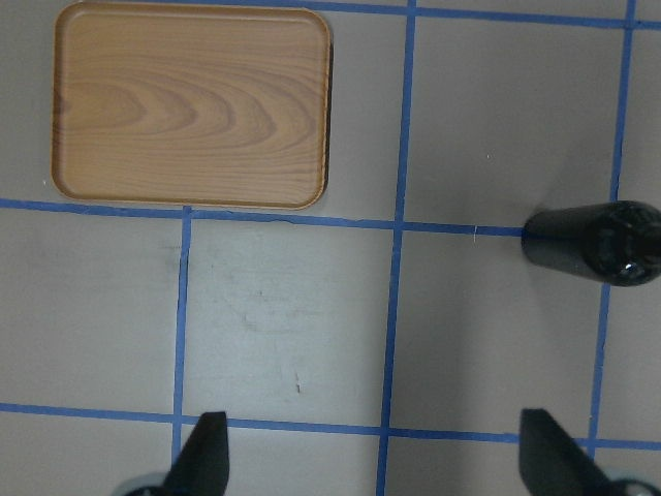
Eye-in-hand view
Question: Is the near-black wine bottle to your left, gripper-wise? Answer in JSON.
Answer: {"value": false}

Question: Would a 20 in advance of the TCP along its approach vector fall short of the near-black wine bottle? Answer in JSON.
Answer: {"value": false}

